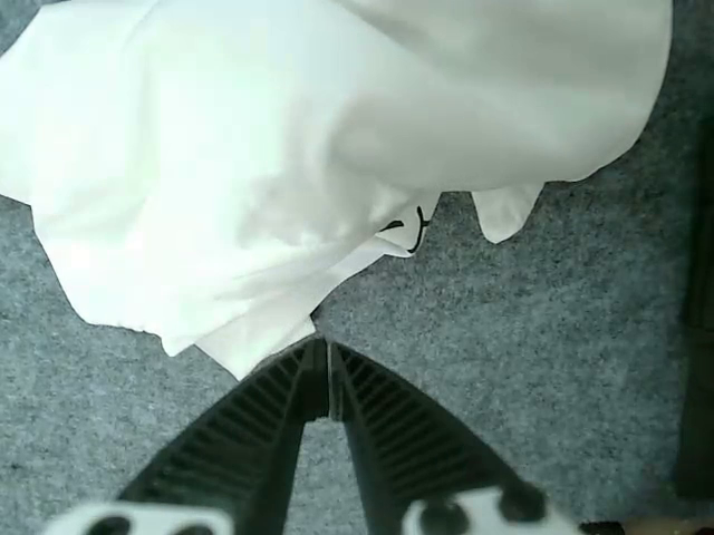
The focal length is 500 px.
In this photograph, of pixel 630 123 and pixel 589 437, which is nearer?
pixel 630 123

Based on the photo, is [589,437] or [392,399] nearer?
[392,399]

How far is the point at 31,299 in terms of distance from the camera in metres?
0.213

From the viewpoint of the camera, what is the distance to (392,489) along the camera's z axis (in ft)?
0.270

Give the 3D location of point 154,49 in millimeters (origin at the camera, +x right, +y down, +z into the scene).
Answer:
(-59, -64, 148)

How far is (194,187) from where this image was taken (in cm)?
15.5

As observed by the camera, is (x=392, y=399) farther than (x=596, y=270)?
No

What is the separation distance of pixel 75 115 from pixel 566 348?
203 millimetres

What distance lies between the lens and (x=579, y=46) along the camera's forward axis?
0.143m

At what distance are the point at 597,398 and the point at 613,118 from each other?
123mm

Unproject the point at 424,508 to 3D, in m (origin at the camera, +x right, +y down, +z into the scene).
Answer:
(0.010, 0.036, 0.076)

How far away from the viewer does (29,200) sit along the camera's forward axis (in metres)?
0.184

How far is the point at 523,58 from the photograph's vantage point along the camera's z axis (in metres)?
0.142

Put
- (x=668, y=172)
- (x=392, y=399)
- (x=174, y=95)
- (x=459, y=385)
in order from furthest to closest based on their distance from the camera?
(x=459, y=385), (x=668, y=172), (x=174, y=95), (x=392, y=399)

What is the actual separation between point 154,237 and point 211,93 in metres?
0.056

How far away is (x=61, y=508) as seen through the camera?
0.251 metres

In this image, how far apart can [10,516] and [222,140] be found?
24.0 centimetres

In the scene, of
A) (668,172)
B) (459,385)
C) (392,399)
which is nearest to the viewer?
(392,399)

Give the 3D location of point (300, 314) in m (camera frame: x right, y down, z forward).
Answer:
(-0.021, 0.018, 0.196)

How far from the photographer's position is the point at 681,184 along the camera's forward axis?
186 mm

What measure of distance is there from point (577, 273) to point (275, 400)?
14.2 centimetres

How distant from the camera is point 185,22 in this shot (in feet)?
0.462

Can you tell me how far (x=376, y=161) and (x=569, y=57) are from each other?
6.2 cm
